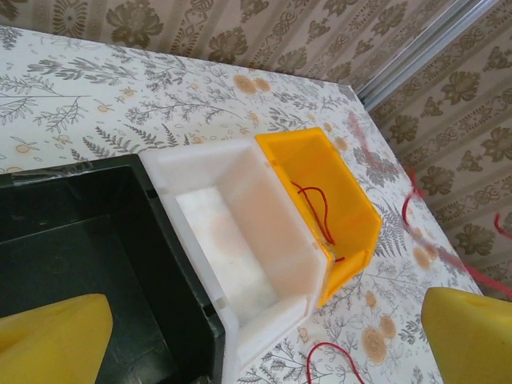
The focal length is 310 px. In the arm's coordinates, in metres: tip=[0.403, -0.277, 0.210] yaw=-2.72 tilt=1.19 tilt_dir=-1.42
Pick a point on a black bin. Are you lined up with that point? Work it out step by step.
Black bin: pixel (79, 241)
Going straight down, the gripper lands at: (122, 377)
Gap right in the image ≈ -0.057 m
Gap up in the image ≈ 0.090 m
Image right, in the arm's axes = (cos(yaw), sin(yaw)) = (cos(-2.72), sin(-2.72)) = (-0.912, -0.409)
Image up, in the arm's axes = (-sin(yaw), cos(yaw)) = (0.409, -0.912)
Move = gap right × image right + gap up × image up = -0.057 × (-0.912, -0.409) + 0.090 × (0.409, -0.912) = (0.089, -0.059) m
Target = tip + move = (0.403, -0.277) + (0.089, -0.059) = (0.492, -0.336) m
Distance to move = √(0.089² + (-0.059)²) = 0.107 m
Lined up (within 0.02 m)? 0.107 ≥ 0.02, so no
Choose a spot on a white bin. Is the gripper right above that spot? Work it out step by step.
White bin: pixel (239, 233)
Going straight down, the gripper lands at: (122, 377)
Gap right in the image ≈ 0.087 m
Gap up in the image ≈ 0.141 m
Image right, in the arm's axes = (cos(yaw), sin(yaw)) = (cos(-2.72), sin(-2.72)) = (-0.912, -0.409)
Image up, in the arm's axes = (-sin(yaw), cos(yaw)) = (0.409, -0.912)
Move = gap right × image right + gap up × image up = 0.087 × (-0.912, -0.409) + 0.141 × (0.409, -0.912) = (-0.022, -0.164) m
Target = tip + move = (0.403, -0.277) + (-0.022, -0.164) = (0.381, -0.441) m
Distance to move = √((-0.022)² + (-0.164)²) = 0.165 m
Lined up (within 0.02 m)? 0.165 ≥ 0.02, so no
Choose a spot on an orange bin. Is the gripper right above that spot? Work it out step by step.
Orange bin: pixel (352, 192)
Going straight down, the gripper lands at: (122, 377)
Gap right in the image ≈ 0.200 m
Gap up in the image ≈ 0.195 m
Image right, in the arm's axes = (cos(yaw), sin(yaw)) = (cos(-2.72), sin(-2.72)) = (-0.912, -0.409)
Image up, in the arm's axes = (-sin(yaw), cos(yaw)) = (0.409, -0.912)
Move = gap right × image right + gap up × image up = 0.200 × (-0.912, -0.409) + 0.195 × (0.409, -0.912) = (-0.103, -0.260) m
Target = tip + move = (0.403, -0.277) + (-0.103, -0.260) = (0.300, -0.537) m
Distance to move = √((-0.103)² + (-0.260)²) = 0.280 m
Lined up (within 0.02 m)? 0.280 ≥ 0.02, so no
